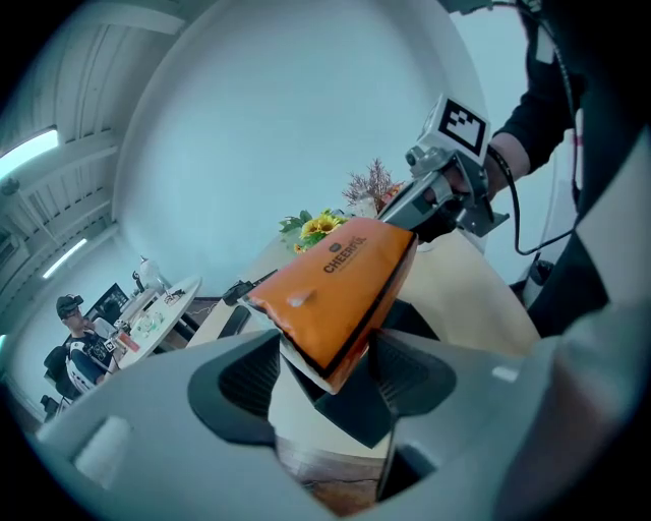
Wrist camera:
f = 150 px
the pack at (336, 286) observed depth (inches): 4
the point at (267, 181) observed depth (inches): 40
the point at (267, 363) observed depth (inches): 3
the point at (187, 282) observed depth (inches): 43
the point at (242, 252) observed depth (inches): 57
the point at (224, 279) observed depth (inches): 71
